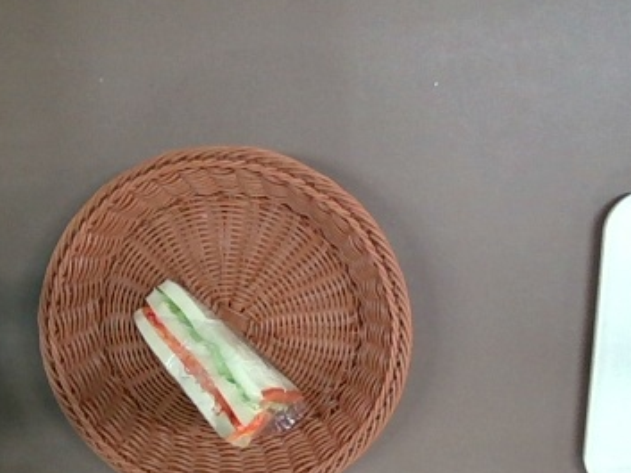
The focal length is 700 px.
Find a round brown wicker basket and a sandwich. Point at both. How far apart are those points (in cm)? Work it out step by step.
Round brown wicker basket: at (322, 227), depth ≈ 55.4 cm
Sandwich: at (217, 368), depth ≈ 50.3 cm
Offset in the image plane ≈ 13.4 cm
Depth offset = 55.4 - 50.3 = 5.1 cm
Straight-line distance = sqrt(offset in the image plane^2 + depth offset^2) = sqrt(13.4^2 + 5.1^2) = 14.3 cm
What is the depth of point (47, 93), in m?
0.557
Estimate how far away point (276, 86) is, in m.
0.552
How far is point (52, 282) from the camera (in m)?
0.536
